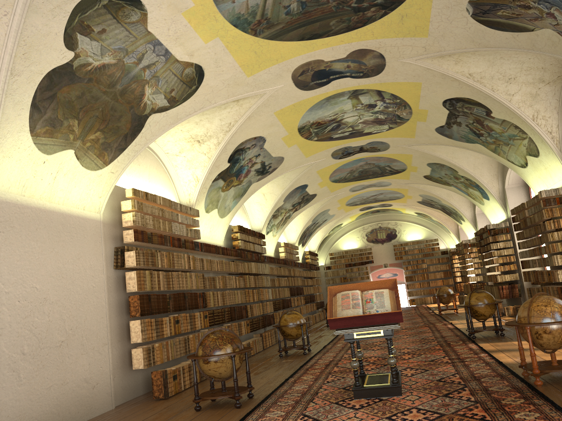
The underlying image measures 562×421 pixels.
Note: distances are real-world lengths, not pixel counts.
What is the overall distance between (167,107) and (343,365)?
749 cm

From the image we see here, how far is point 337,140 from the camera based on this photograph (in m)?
18.5

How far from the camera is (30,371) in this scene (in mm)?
8125

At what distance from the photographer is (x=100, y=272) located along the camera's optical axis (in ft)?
34.4

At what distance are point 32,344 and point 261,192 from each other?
1427 cm

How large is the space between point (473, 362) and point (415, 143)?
35.2 ft

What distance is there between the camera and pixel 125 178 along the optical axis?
12290 millimetres

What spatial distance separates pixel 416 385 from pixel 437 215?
2829cm

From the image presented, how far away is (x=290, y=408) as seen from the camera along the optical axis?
8.16 m

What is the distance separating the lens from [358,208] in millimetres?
34521

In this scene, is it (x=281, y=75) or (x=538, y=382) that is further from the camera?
(x=281, y=75)

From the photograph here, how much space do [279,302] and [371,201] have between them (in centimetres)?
1255

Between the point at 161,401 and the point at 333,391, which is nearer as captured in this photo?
the point at 333,391

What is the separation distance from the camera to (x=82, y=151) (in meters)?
9.69

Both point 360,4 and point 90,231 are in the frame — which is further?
point 90,231

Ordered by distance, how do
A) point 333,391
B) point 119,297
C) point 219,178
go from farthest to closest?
point 219,178 → point 119,297 → point 333,391

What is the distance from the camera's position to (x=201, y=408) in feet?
30.1

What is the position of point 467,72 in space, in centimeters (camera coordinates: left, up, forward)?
(-472, 375, 1233)

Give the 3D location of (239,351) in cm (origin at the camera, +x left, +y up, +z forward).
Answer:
(78, -245, 905)

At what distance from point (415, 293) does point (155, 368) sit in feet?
92.3

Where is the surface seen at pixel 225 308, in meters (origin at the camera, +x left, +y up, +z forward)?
(1.82, -2.91, 16.06)

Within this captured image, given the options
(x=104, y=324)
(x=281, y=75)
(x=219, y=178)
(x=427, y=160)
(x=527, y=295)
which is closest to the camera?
(x=104, y=324)

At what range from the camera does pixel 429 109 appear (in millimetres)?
15215
